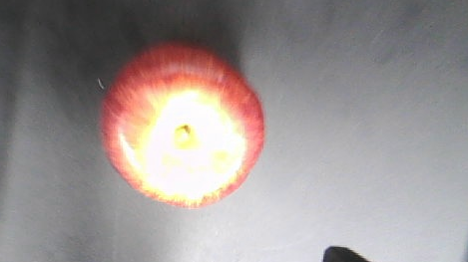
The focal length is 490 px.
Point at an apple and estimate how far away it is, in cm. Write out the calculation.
Location: (184, 123)
Edges: (113, 83), (251, 168)
Size in pixels = sqrt((251 - 113)**2 + (168 - 83)**2) = 162 px
Actual size ~ 7.1 cm
Distance from the camera = focal length * actual size / size in pixels = 490 * 7.1 / 162 = 21.5 cm
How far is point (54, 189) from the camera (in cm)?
28.8
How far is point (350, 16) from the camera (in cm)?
27.0
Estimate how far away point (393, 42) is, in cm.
27.3
